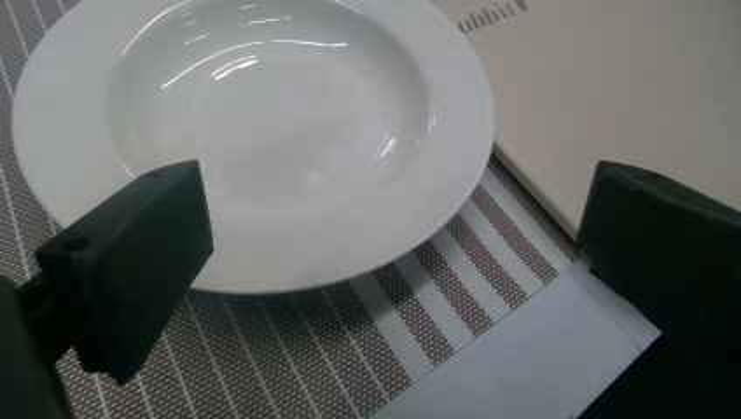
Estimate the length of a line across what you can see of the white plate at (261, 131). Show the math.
True size ≈ 19.9 cm
Edges: (16, 146), (490, 146)
Apparent size = 490 − 16 = 474 px
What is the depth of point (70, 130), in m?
0.160
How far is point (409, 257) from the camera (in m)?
0.181
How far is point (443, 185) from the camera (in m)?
0.168
